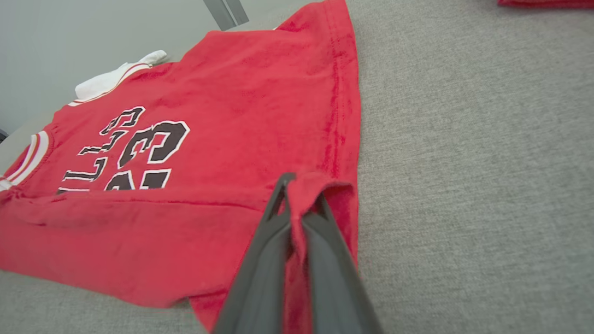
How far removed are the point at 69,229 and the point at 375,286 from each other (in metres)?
0.214

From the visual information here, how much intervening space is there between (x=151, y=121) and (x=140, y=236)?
0.122 metres

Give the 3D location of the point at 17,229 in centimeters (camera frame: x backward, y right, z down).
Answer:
(-21.0, -23.6, 5.4)

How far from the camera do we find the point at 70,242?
186 millimetres

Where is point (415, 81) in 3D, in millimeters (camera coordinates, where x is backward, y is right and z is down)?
(-182, 79, -58)

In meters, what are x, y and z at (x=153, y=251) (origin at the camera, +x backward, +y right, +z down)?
(-0.163, -0.089, 0.052)

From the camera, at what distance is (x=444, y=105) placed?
0.164m

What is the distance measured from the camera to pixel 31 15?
604mm

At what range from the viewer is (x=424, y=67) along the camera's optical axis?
7.33 inches

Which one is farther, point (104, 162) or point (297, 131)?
point (104, 162)

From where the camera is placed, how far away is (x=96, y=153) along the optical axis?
257 millimetres

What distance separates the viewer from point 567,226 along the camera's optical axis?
11.5 cm

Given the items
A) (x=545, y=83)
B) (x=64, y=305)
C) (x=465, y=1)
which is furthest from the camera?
(x=465, y=1)

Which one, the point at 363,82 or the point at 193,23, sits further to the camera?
the point at 193,23

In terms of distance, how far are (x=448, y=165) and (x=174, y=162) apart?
182mm

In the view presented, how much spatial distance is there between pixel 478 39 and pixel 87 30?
85.4cm

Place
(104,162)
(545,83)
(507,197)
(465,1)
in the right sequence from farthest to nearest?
(104,162) > (465,1) > (545,83) > (507,197)

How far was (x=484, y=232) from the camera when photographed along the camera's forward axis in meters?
0.124

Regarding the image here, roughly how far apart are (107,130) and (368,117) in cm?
26.5

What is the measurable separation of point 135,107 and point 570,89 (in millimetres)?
346

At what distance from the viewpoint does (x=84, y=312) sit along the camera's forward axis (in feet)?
0.572

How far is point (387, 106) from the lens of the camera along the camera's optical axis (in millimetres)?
177

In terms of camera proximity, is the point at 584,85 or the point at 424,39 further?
the point at 424,39
